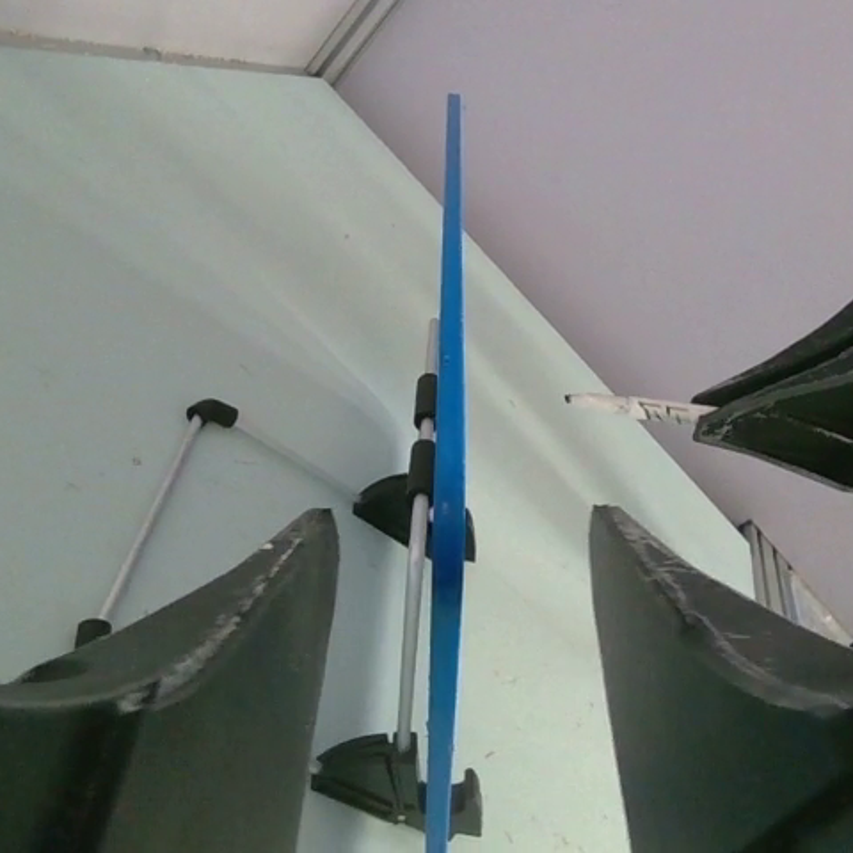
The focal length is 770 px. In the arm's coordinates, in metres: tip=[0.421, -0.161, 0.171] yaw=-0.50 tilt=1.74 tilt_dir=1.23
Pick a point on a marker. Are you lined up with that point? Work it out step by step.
Marker: at (667, 413)
Spot straight below the gripper: (87, 837)
Error right in the picture: about 0.147 m
Error up in the picture: about 0.194 m
Picture right, in the arm's axes = (cos(yaw), sin(yaw)) = (cos(-0.50), sin(-0.50)) = (0.878, -0.479)
Picture up, in the arm's axes = (-sin(yaw), cos(yaw)) = (0.479, 0.878)
Move = error right * picture right + error up * picture up = 0.147 * (0.878, -0.479) + 0.194 * (0.479, 0.878) = (0.222, 0.100) m
Goal = tip + move = (0.421, -0.161) + (0.222, 0.100) = (0.643, -0.061) m
Length of the move = sqrt(0.222^2 + 0.100^2) = 0.243 m
Lined up (within 0.02 m)? 0.243 >= 0.02, so no
